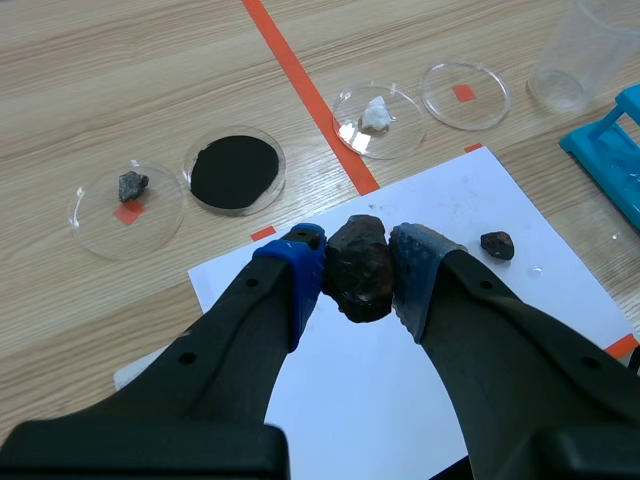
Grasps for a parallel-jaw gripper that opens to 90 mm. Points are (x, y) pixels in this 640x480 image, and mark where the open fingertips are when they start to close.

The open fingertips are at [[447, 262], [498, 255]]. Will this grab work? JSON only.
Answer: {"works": false, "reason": "finger_hits_object"}

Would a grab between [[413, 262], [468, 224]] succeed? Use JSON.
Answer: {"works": false, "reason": "misses"}

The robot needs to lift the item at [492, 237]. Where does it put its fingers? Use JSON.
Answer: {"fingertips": [[470, 269], [519, 229]]}

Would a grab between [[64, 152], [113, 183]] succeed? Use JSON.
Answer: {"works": false, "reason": "misses"}

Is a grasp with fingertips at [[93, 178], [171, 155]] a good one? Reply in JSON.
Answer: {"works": false, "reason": "misses"}

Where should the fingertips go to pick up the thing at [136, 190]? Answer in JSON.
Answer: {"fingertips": [[111, 194], [162, 191]]}

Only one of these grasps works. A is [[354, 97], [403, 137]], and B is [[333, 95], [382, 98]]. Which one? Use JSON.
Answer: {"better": "A", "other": "slips"}

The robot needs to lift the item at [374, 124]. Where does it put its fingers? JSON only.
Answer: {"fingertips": [[352, 112], [401, 120]]}

